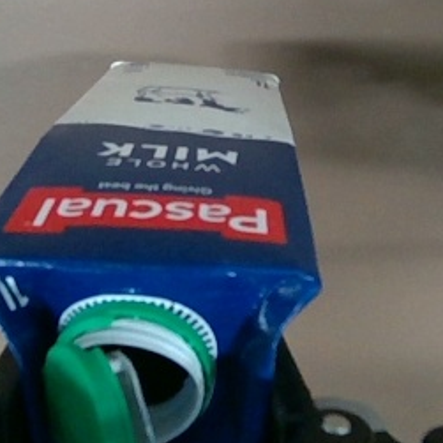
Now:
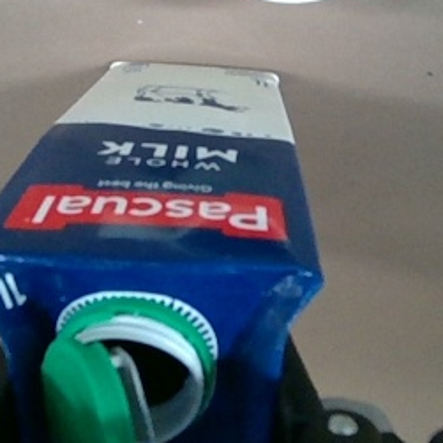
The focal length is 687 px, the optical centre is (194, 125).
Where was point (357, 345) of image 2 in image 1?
out of view
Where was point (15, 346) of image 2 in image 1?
on the gripper
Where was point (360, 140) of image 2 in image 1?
out of view
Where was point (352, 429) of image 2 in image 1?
on the gripper
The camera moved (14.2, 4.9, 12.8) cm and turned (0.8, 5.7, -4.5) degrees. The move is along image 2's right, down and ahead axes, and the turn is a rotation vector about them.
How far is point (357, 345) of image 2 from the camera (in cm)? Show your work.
Match in image 1: out of view, so can't triangulate
Depth: about 35.5 cm
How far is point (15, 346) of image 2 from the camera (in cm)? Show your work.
Match in image 1: it moves with the camera, so can't triangulate
Depth: about 12.2 cm
